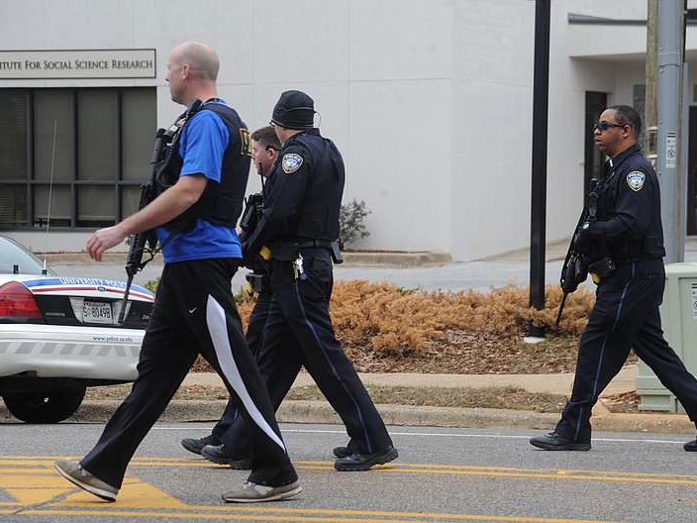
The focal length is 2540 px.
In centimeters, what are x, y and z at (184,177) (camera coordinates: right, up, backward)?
(-67, 34, -1037)

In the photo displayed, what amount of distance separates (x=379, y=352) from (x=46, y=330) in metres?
7.73

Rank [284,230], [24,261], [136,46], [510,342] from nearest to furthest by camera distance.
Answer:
[284,230]
[24,261]
[510,342]
[136,46]

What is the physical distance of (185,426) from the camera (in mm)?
17615

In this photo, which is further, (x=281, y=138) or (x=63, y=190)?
(x=63, y=190)

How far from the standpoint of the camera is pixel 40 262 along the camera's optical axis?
58.0 feet

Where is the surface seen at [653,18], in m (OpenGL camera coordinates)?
(2.57, 2.05, -21.36)

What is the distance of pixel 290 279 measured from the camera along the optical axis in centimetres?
1261

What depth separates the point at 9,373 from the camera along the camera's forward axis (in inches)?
614

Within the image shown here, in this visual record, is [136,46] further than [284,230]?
Yes

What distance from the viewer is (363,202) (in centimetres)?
4459

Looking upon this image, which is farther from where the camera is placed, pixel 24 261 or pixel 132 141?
pixel 132 141

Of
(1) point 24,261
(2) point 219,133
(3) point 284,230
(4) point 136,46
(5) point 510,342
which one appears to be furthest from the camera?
(4) point 136,46

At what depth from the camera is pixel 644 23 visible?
4701 cm

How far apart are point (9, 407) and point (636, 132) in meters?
5.39

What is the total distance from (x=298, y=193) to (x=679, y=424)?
507 cm

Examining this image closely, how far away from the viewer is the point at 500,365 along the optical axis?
22713mm

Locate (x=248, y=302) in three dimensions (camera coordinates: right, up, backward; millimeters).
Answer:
(-1021, -421, -26021)

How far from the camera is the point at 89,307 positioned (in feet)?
53.9

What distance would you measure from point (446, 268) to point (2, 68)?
11.6 m

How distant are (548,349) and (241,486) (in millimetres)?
12652

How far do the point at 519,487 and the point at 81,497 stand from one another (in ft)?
7.06

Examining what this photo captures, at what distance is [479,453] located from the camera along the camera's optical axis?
14.5 meters
